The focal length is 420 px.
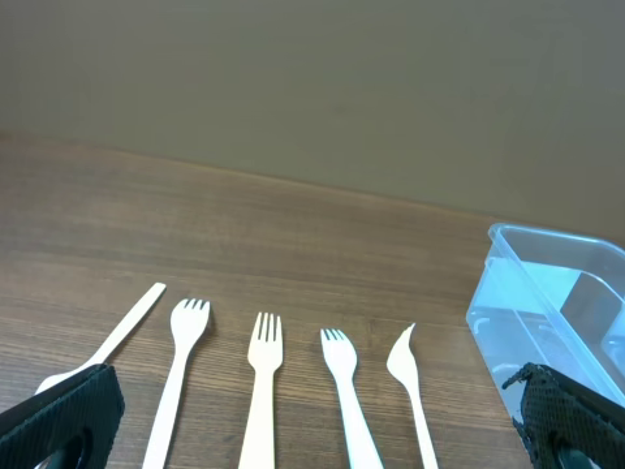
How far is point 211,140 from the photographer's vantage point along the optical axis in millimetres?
597

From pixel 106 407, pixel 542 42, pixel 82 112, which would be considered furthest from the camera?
pixel 82 112

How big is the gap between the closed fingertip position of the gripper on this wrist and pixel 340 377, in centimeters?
23.3

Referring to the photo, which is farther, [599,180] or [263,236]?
[599,180]

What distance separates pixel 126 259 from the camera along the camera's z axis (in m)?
0.397

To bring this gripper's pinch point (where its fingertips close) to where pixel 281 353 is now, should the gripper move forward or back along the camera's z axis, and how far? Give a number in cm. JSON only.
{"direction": "forward", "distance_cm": 23.2}

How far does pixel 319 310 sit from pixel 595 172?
0.488m

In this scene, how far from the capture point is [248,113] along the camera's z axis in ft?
1.891

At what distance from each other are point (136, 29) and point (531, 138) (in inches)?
21.25

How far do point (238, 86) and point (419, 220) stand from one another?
302 millimetres

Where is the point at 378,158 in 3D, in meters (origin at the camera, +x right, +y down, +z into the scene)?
(0.095, -0.109, 0.603)

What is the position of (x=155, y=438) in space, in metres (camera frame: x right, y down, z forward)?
(-0.093, 0.122, 0.252)

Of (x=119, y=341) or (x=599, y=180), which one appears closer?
(x=119, y=341)

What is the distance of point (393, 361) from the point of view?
34.1 cm

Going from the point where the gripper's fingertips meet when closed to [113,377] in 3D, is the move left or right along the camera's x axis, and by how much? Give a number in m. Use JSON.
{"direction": "left", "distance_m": 0.046}

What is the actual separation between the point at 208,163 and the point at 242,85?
0.408ft

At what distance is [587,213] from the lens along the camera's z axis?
0.637 metres

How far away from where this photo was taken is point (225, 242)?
0.451 metres

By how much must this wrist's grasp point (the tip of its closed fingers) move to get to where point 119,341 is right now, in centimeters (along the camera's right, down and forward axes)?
(-14.3, 4.5, 21.6)

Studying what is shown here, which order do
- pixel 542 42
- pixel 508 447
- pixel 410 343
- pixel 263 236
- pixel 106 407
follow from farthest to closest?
pixel 542 42
pixel 263 236
pixel 410 343
pixel 508 447
pixel 106 407

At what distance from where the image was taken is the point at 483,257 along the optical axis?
528 mm

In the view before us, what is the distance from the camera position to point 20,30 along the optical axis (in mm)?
530

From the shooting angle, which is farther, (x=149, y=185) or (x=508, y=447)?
(x=149, y=185)

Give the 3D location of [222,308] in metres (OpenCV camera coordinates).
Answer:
(-0.077, 0.063, 0.364)

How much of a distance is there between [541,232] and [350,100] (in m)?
0.303

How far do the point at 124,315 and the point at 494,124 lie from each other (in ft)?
1.667

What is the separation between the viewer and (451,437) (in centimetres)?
29.1
